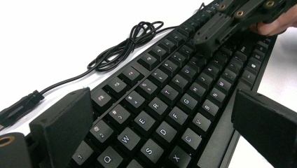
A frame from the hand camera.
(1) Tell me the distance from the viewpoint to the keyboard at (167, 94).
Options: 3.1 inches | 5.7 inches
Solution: 5.7 inches
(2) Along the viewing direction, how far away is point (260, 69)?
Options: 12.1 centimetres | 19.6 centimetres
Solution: 19.6 centimetres
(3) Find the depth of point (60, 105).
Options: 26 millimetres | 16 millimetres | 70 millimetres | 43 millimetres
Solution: 70 millimetres
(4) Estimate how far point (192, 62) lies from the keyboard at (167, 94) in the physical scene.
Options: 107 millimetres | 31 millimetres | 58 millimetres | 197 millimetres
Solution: 58 millimetres
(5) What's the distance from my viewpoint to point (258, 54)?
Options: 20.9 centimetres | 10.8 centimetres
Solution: 20.9 centimetres
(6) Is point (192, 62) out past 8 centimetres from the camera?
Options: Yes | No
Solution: Yes
